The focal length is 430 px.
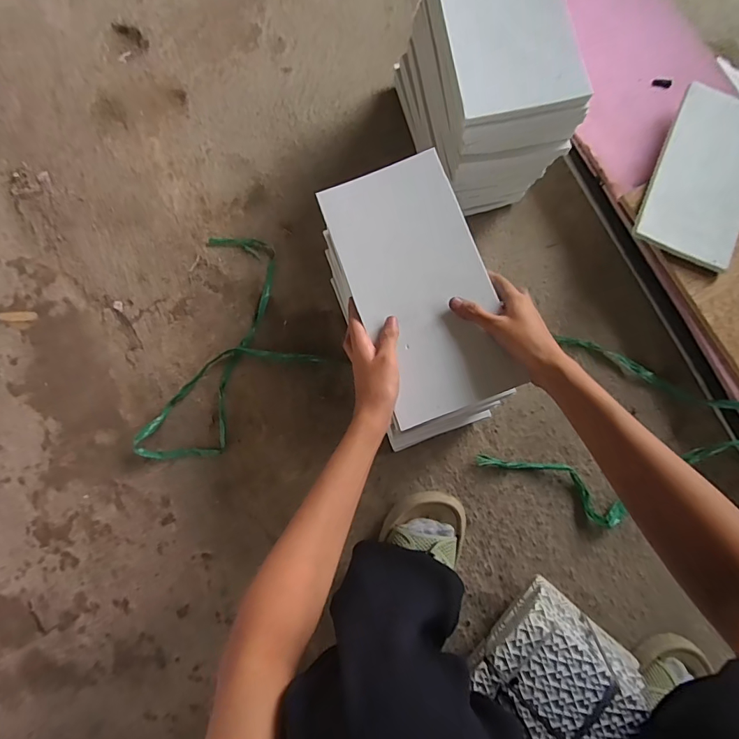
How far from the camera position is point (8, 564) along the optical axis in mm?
572

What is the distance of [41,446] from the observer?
606 millimetres

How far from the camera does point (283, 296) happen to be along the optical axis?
2.154ft

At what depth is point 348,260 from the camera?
1.505 feet

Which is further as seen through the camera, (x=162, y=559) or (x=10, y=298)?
(x=10, y=298)

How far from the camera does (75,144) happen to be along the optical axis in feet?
2.322

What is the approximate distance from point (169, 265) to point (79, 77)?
15.63 inches

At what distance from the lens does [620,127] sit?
2.107ft

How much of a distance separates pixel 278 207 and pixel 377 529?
520mm

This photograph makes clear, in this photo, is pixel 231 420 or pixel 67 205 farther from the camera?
pixel 67 205

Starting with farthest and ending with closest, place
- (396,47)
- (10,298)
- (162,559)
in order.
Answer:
(396,47) → (10,298) → (162,559)

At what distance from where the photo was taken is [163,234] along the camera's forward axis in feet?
2.206

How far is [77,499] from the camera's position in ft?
1.940

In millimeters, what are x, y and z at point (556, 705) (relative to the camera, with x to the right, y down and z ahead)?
(192, 346, 438)

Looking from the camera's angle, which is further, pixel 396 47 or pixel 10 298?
pixel 396 47

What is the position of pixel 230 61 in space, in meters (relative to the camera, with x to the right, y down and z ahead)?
(-0.242, -0.539, 0.743)

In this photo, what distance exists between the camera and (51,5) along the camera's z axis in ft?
2.504

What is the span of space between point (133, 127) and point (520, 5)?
61.2 cm

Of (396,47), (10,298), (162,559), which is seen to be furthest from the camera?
(396,47)

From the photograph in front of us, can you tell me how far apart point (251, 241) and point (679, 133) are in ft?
2.134

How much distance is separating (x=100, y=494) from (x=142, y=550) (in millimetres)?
98

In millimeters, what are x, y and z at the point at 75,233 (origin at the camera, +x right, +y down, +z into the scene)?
(-469, -217, 678)

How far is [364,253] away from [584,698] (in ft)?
1.687
